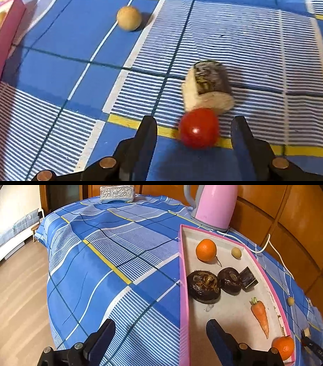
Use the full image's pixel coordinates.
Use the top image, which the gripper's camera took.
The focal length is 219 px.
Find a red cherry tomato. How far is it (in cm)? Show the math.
Pixel: (198, 128)
Endpoints: (178, 129), (219, 127)
Span in pixels = sqrt((219 - 178)^2 + (129 - 127)^2) = 41 px
Physical span: about 2.5 cm
Depth = focal length * physical span / span in pixels = 219 * 2.5 / 41 = 13.4 cm
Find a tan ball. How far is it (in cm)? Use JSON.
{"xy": [129, 17], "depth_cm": 20.2}
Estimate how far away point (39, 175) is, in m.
0.060
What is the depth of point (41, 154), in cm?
12.8
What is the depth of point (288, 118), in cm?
14.4
